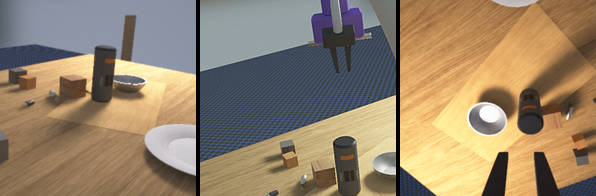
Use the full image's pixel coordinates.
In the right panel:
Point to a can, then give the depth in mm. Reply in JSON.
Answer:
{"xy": [529, 112], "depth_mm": 309}

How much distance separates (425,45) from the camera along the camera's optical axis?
0.424m

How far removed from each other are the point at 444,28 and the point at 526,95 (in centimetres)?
24.0

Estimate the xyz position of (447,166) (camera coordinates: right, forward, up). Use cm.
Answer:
(-16.7, 59.7, -23.5)

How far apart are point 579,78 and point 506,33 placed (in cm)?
20.9

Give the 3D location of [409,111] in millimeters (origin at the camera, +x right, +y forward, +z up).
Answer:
(-245, 516, -39)

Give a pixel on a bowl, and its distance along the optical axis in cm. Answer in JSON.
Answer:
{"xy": [487, 119], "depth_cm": 48.3}

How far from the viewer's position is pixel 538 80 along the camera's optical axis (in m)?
0.413

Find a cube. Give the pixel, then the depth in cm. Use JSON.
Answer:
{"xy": [579, 141], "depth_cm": 43.6}

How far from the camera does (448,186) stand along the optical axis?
0.642 meters

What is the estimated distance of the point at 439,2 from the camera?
1.242 feet

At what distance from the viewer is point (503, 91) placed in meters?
0.442

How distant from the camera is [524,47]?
385mm

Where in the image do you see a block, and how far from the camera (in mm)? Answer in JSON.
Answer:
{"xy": [551, 117], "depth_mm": 397}

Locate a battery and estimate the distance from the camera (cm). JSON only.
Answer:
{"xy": [570, 110], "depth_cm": 41.9}

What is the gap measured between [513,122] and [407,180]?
82.44 inches

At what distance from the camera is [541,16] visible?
1.151 feet

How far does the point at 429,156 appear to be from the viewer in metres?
0.587
